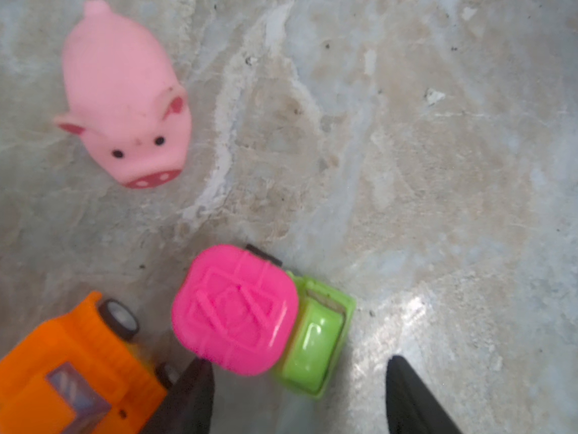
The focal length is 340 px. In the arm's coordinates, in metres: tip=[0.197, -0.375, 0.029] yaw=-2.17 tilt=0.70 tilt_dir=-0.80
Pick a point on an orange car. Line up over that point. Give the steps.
Orange car: at (69, 372)
Going straight down, the gripper lands at: (296, 376)
Error right in the image ≈ -0.054 m
Error up in the image ≈ 0.007 m
Image right, in the arm's axes = (cos(yaw), sin(yaw)) = (cos(-2.17), sin(-2.17)) = (-0.564, -0.826)
Image up, in the arm's axes = (-sin(yaw), cos(yaw)) = (0.826, -0.564)
Move = error right × image right + error up × image up = -0.054 × (-0.564, -0.826) + 0.007 × (0.826, -0.564) = (0.036, 0.041) m
Goal = tip + move = (0.197, -0.375) + (0.036, 0.041) = (0.233, -0.334) m
Length of the move = √(0.036² + 0.041²) = 0.055 m
Lined up before the move (within 0.02 m)? 0.055 ≥ 0.02, so no
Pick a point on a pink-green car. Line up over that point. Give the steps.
Pink-green car: at (263, 316)
Going straight down, the gripper lands at: (296, 376)
Error right in the image ≈ -0.010 m
Error up in the image ≈ 0.017 m
Image right, in the arm's axes = (cos(yaw), sin(yaw)) = (cos(-2.17), sin(-2.17)) = (-0.564, -0.826)
Image up, in the arm's axes = (-sin(yaw), cos(yaw)) = (0.826, -0.564)
Move = error right × image right + error up × image up = -0.010 × (-0.564, -0.826) + 0.017 × (0.826, -0.564) = (0.020, -0.001) m
Goal = tip + move = (0.197, -0.375) + (0.020, -0.001) = (0.217, -0.376) m
Length of the move = √(0.020² + (-0.001)²) = 0.02002 m
Lined up before the move (within 0.02 m)? 0.02002 ≥ 0.02, so no
